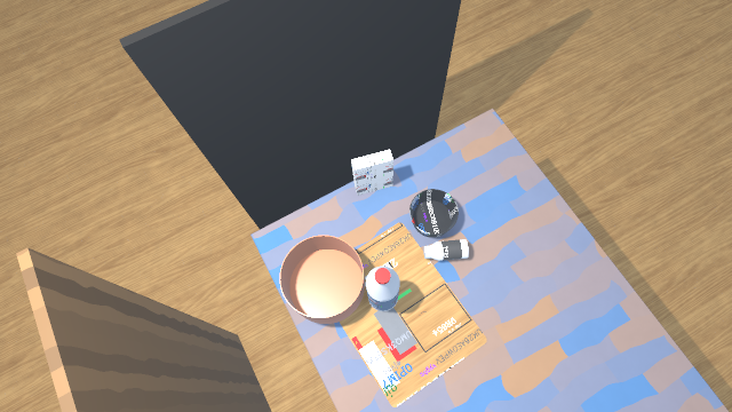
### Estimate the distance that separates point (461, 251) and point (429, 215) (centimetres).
13 cm.

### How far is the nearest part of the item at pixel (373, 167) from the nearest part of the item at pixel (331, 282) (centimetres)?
15 cm.

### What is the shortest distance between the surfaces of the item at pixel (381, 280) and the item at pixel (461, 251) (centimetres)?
9 cm.

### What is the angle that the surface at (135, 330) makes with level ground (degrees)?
90°.

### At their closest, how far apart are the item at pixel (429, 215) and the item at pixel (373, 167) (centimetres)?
7 cm.

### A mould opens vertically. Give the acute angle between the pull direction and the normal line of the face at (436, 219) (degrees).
0°.

